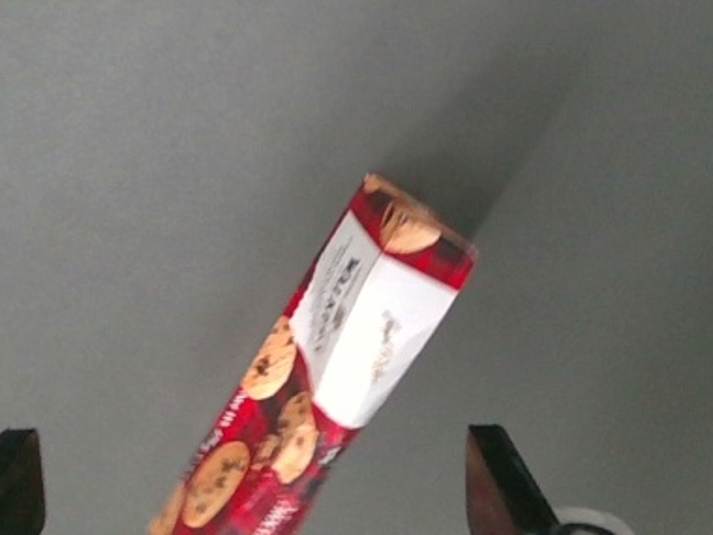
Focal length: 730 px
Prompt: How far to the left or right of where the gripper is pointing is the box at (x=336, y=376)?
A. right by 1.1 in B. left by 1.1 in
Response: A

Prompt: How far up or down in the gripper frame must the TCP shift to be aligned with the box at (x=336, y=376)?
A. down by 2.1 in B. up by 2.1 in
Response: A

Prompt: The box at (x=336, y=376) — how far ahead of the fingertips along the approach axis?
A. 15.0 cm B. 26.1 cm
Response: A

